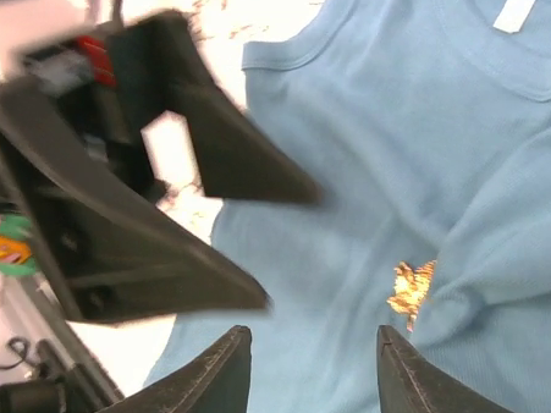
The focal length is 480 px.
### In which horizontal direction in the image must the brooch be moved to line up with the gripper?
left

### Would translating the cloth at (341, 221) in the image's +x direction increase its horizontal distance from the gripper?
yep

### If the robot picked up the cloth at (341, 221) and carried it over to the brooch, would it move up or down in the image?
down

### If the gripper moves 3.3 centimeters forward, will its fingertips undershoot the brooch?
yep

